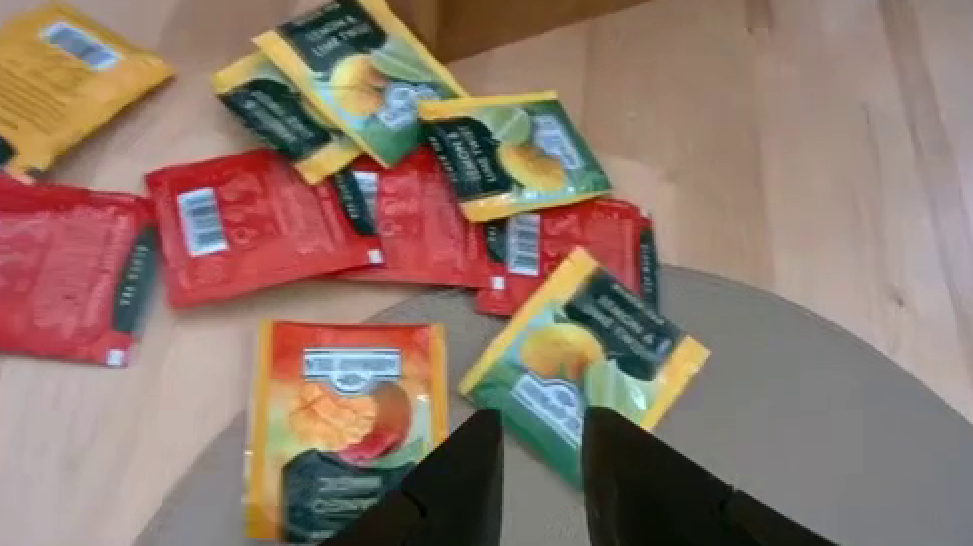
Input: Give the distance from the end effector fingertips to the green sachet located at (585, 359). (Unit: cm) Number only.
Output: 13.4
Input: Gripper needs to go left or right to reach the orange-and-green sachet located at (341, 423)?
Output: left
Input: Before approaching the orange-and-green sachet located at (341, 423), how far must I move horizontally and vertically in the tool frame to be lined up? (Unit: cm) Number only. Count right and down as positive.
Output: (-5.9, 4.8)
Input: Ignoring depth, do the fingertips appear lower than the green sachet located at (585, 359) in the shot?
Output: yes
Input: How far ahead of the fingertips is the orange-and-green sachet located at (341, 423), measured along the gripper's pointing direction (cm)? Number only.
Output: 9.6
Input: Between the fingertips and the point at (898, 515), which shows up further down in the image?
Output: the point at (898, 515)
